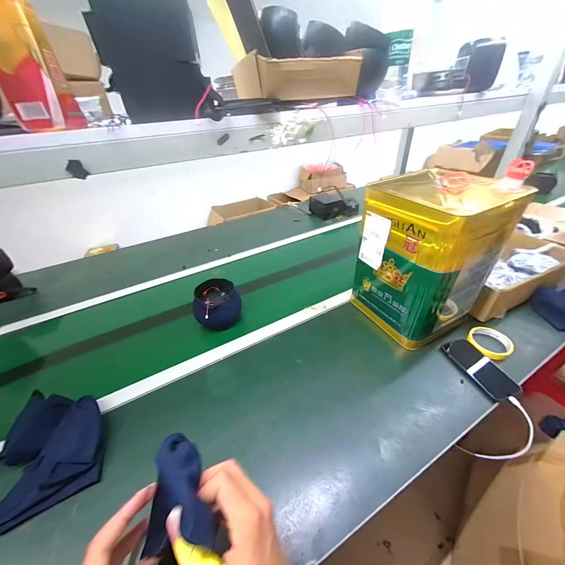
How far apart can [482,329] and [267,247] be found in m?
0.89

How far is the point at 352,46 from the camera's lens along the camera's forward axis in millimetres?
506

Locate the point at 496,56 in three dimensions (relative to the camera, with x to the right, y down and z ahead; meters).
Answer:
(0.526, -0.555, 0.611)

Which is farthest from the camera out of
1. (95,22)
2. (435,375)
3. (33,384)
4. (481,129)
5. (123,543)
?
(481,129)

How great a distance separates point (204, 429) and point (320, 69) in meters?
0.73

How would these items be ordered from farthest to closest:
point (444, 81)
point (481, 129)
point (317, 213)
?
point (481, 129) → point (317, 213) → point (444, 81)

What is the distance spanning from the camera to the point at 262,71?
439 mm

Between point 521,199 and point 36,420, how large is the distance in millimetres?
1049

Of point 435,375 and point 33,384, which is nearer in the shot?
point 435,375

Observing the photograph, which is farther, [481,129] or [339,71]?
[481,129]

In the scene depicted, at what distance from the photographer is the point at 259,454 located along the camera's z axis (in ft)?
1.55

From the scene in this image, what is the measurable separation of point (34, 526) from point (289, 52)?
90.0 cm

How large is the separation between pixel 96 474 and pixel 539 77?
1.52 meters

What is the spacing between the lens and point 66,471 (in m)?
0.44

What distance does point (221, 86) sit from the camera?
68.9 cm

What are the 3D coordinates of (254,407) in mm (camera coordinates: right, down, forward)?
(-61, 273, 543)

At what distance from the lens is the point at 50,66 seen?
317mm

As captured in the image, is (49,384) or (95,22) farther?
(49,384)

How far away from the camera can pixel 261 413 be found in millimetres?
535

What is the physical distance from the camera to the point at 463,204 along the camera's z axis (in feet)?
1.52

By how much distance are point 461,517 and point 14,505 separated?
4.348 feet

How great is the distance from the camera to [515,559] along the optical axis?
0.58 metres

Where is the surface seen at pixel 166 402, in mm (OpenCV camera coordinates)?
(-248, 257, 534)
